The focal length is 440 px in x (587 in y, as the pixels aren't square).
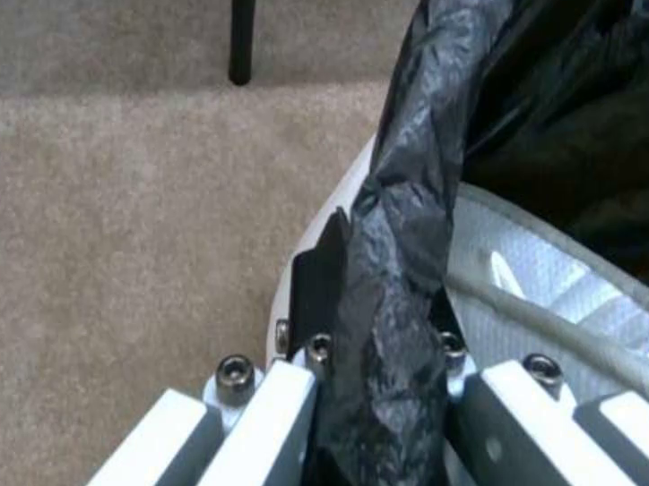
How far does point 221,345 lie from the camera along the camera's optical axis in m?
0.40

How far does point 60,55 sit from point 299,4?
283mm

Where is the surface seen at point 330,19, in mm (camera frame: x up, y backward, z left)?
(219, -570, -7)

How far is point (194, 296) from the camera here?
1.337 ft

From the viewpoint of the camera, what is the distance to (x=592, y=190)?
0.647 feet

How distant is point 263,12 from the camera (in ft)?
1.79

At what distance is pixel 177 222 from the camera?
1.402ft

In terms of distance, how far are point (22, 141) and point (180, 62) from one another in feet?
0.56

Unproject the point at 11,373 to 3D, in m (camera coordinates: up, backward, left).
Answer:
(-0.080, -0.351, 0.256)

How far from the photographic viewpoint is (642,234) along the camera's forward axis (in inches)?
7.71

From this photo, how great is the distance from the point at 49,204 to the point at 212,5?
25.9 centimetres

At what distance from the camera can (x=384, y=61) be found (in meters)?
0.57

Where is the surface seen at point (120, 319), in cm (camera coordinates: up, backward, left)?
(-5.1, -38.5, 18.1)

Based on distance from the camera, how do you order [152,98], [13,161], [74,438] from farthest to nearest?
[152,98]
[13,161]
[74,438]

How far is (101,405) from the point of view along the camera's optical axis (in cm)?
35.8

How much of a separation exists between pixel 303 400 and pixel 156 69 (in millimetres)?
467

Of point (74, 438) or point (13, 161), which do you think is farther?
point (13, 161)

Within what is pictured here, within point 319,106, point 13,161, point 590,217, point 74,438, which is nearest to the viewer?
point 590,217

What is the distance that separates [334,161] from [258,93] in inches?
4.18

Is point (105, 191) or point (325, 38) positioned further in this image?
point (325, 38)

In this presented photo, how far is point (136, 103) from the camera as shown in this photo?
461 mm

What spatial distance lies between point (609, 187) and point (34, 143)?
1.542ft

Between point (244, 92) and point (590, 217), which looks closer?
point (590, 217)
